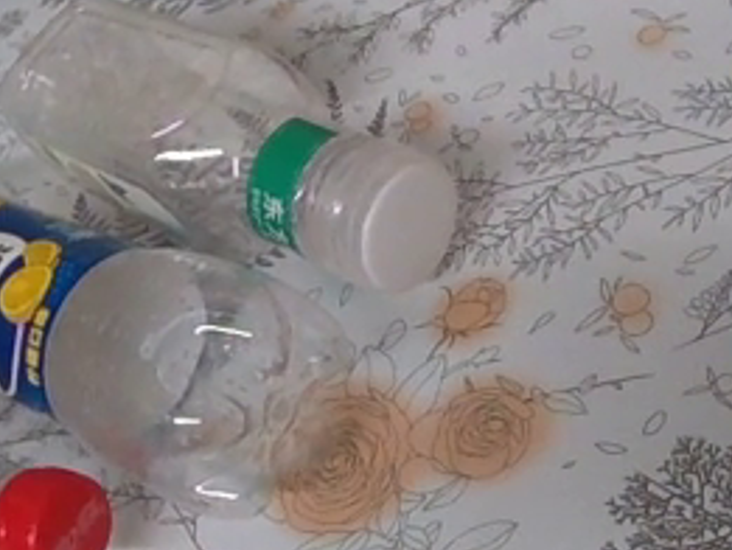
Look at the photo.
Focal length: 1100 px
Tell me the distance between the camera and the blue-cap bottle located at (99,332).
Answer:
about 28.2 centimeters
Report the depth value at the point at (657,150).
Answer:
about 31.6 centimeters
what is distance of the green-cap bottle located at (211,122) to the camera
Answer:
about 31.9 centimeters
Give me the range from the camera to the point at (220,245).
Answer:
about 33.3 centimeters
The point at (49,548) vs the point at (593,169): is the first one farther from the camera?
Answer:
nope
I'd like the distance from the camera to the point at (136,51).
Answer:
about 34.2 centimeters
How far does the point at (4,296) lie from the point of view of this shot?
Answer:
about 30.4 centimeters
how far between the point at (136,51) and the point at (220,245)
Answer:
about 6.7 centimeters
